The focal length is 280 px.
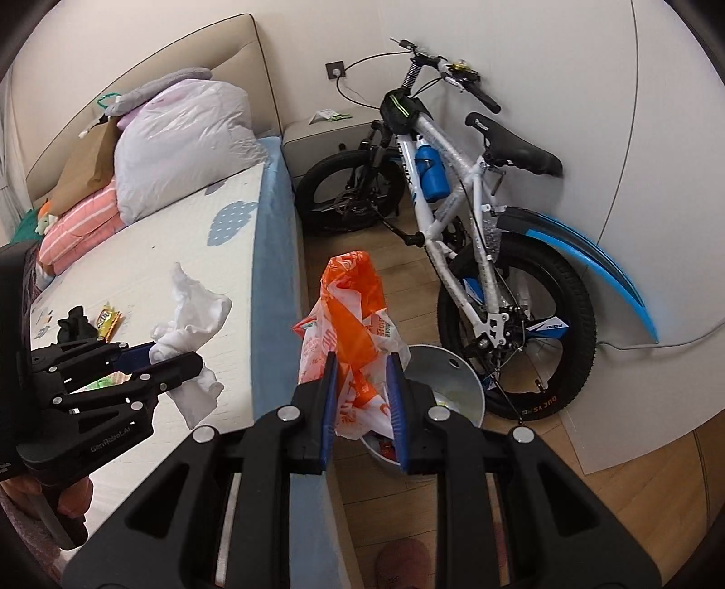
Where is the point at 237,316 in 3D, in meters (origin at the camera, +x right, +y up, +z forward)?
(-0.151, -0.030, 0.314)

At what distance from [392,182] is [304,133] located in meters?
0.401

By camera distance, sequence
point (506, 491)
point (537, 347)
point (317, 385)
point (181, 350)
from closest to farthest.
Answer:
point (506, 491)
point (317, 385)
point (181, 350)
point (537, 347)

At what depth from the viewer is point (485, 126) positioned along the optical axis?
461 millimetres

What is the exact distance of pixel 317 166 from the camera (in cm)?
87.6

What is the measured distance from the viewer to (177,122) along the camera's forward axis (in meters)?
0.544

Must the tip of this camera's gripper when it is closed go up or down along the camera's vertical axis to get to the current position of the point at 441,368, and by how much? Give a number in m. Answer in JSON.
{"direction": "down", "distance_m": 0.117}

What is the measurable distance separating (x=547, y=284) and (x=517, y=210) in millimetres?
152

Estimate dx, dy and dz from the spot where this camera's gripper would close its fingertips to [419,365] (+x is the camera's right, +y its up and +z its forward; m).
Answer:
(0.116, -0.113, 0.415)

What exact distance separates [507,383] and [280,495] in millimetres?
780

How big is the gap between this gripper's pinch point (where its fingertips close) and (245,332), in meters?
0.210

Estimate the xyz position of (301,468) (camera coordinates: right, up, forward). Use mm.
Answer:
(-16, -48, 63)

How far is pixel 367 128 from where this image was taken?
936 millimetres

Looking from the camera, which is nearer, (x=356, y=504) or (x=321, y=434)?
(x=321, y=434)

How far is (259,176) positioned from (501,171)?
1.862ft

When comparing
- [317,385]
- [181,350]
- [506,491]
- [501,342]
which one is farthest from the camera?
[501,342]

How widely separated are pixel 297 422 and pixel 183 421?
247mm

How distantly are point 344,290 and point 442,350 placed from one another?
38.0cm

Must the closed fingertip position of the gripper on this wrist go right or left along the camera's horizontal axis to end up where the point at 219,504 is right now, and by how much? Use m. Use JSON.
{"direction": "left", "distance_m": 0.038}

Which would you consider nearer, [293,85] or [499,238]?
[499,238]

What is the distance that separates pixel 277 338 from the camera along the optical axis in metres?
0.385

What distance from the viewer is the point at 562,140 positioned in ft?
1.192

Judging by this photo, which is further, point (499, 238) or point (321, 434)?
point (499, 238)

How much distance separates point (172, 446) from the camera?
0.671 feet

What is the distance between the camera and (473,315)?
0.562 meters

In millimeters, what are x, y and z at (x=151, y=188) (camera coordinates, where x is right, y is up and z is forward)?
(-618, 303, 604)

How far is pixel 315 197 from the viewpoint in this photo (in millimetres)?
1035
